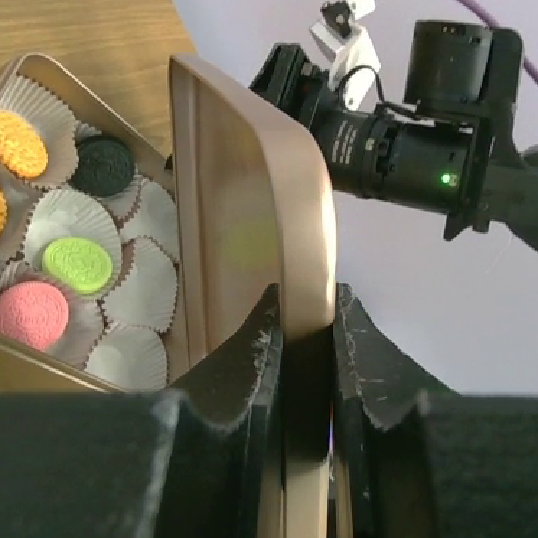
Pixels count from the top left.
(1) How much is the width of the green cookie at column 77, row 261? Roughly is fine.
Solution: 0.04 m
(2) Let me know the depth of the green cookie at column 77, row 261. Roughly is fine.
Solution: 0.36 m
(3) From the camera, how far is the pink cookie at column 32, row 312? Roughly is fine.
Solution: 0.32 m
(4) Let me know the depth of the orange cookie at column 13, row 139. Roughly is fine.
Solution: 0.36 m
